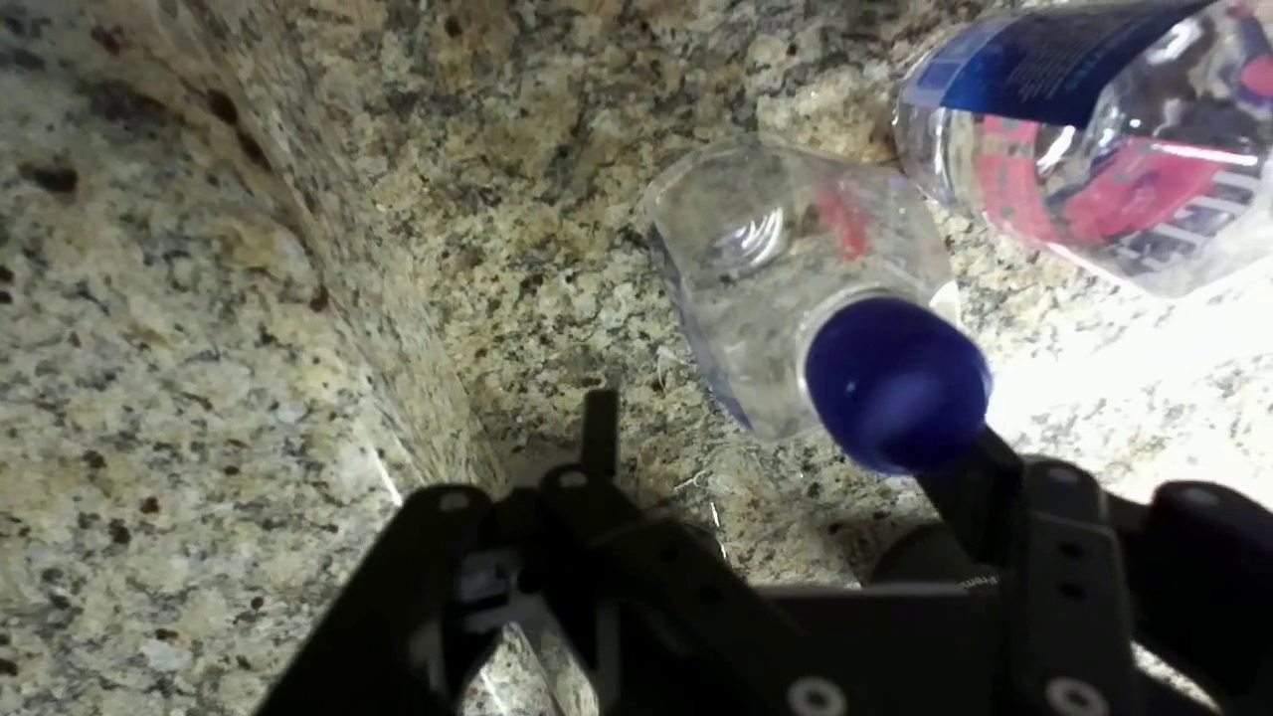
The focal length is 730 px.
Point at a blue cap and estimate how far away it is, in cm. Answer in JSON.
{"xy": [895, 366], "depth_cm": 12.8}
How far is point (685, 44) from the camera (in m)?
0.271
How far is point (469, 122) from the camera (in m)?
0.276
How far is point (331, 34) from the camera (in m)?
0.261
